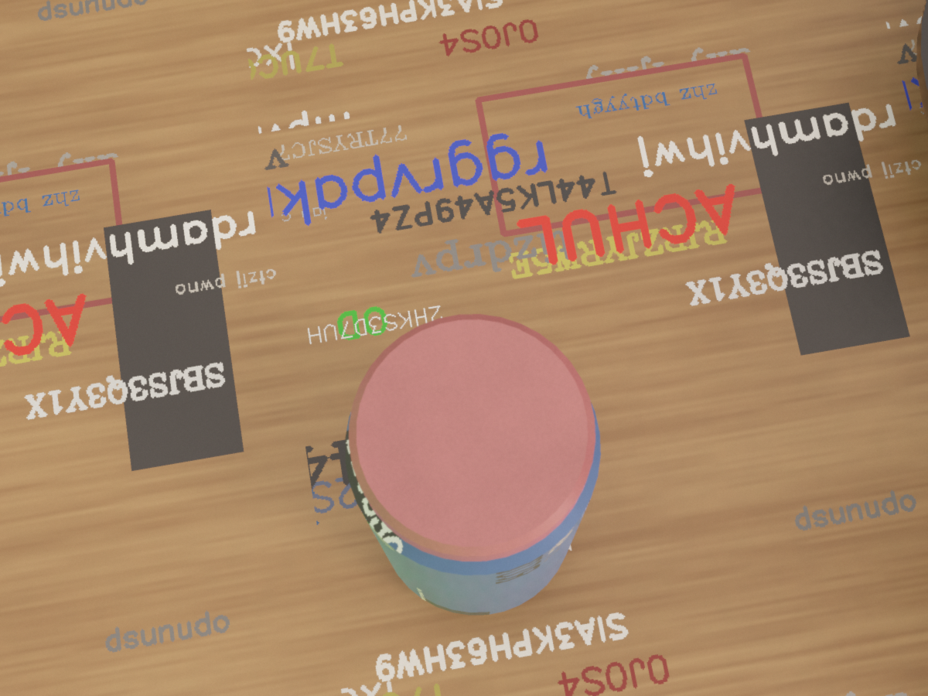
Distance (the spot at <534, 234>, the jar at pixel <473, 460>) ... 189 millimeters
the jar at pixel <473, 460> z-depth ... 350 millimeters
the spot at <59, 336> → the spot at <274, 240> length ... 83 millimeters
the spot at <522, 425> → the spot at <410, 578> length ... 96 millimeters
more distant: the spot at <507, 561> or the spot at <534, 234> ... the spot at <534, 234>
distance from camera to the spot at <522, 425> ... 352 millimeters
greater camera distance (the spot at <432, 560>, the spot at <274, 240>) ... the spot at <274, 240>
